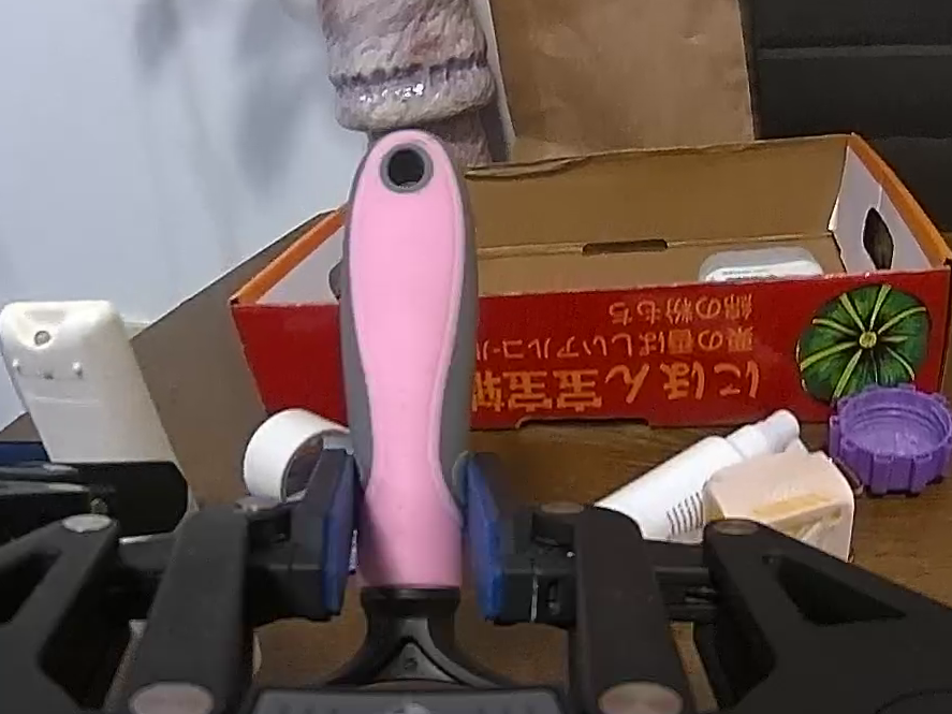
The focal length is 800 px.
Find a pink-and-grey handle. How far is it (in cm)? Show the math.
Location: (410, 235)
Opposite edges: (343, 356), (473, 362)
Span in pixels = √((473 - 343)² + (362 - 356)²) = 130 px
Actual span ≈ 2.6 cm
Distance = focal length · actual span / span in pixels = 800 · 2.6 / 130 = 16.0 cm
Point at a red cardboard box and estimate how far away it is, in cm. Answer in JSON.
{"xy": [625, 299], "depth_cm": 31.7}
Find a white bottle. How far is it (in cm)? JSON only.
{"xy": [661, 501], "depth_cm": 25.7}
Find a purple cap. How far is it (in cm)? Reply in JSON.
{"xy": [893, 438], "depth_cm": 26.1}
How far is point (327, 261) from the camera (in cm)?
46.9
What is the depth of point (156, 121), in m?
0.91
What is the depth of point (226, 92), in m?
0.85
